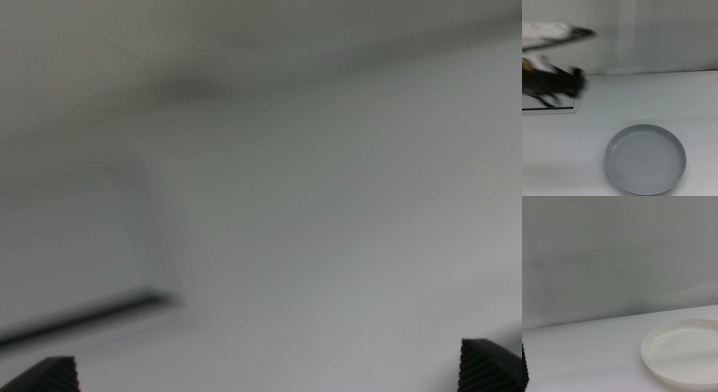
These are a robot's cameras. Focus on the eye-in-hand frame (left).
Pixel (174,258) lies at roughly 34.8cm from the camera.
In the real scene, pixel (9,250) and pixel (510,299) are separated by 34.4cm, point to point.
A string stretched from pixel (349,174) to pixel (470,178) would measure 9.2cm.
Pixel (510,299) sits 32.7cm from the camera.
